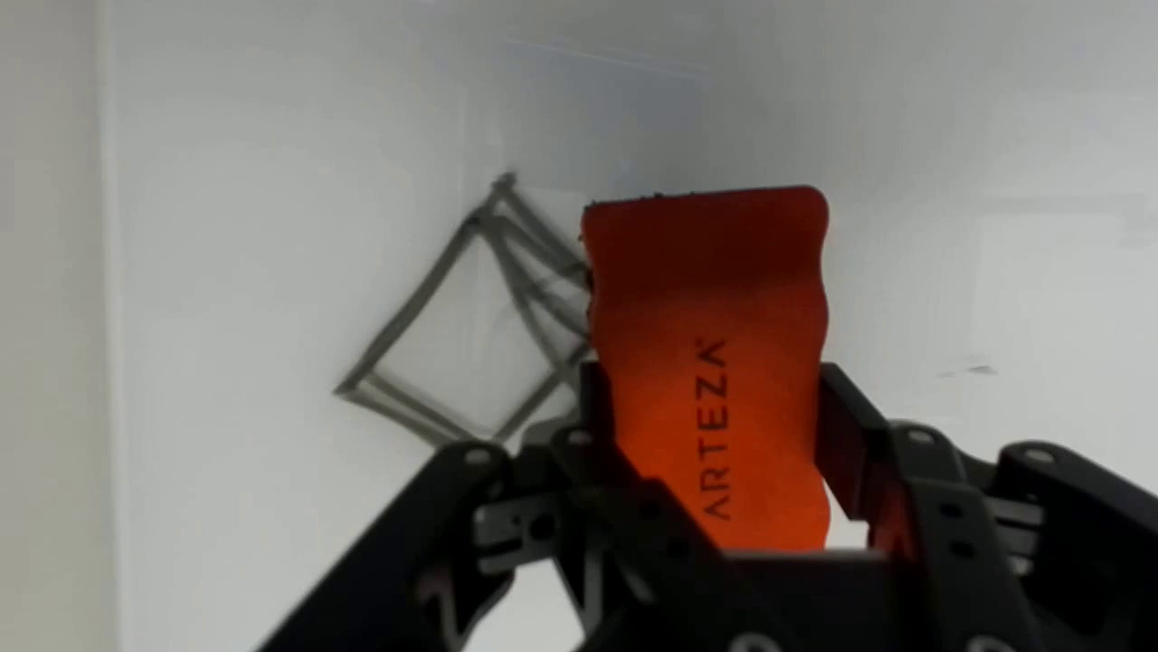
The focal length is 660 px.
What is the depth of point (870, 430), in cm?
13.1
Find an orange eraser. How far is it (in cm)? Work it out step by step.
Location: (705, 280)
Edge pixels: (602, 369), (817, 368)
Span in the image = √((817 − 602)² + (369 − 368)²) = 215 px
True span ≈ 5.1 cm
Distance from the camera = focal length × true span ÷ span in the image = 660 × 5.1 ÷ 215 = 15.7 cm
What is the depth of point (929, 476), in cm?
11.2
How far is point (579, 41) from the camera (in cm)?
20.6
